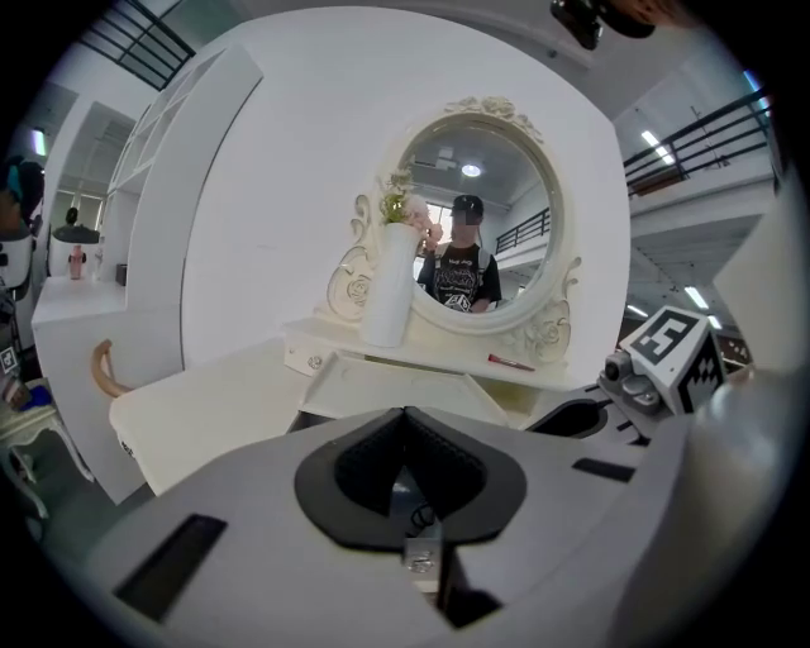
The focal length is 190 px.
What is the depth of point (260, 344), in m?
0.43
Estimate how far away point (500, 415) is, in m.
0.21
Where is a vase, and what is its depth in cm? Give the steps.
Location: (386, 311)
Opposite edges: (372, 280), (413, 290)
Size in the image = √((413 - 372)² + (290 - 280)²) = 42 px
Real size ≈ 7.9 cm
Distance = focal length · real size / size in the image = 190 · 7.9 / 42 = 35.7 cm
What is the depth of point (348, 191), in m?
0.41
